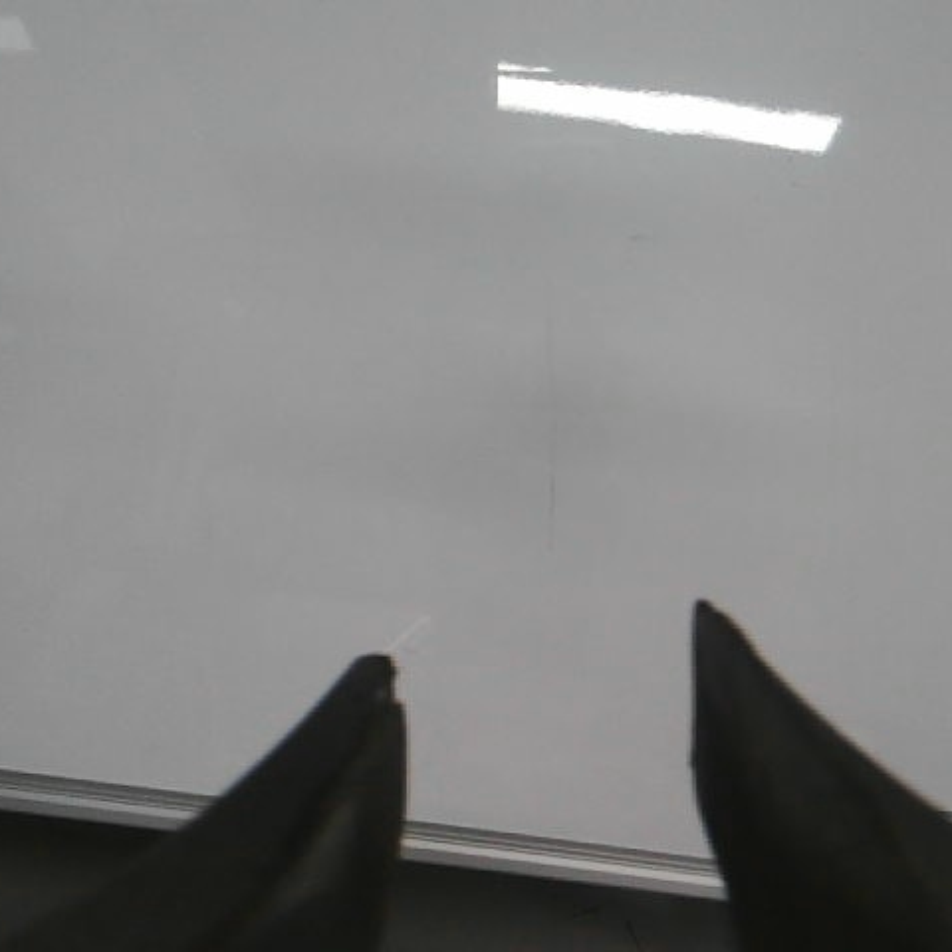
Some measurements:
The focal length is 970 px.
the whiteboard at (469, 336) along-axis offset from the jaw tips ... 24.0 centimetres
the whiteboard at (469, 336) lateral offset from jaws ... Left 2.8 centimetres
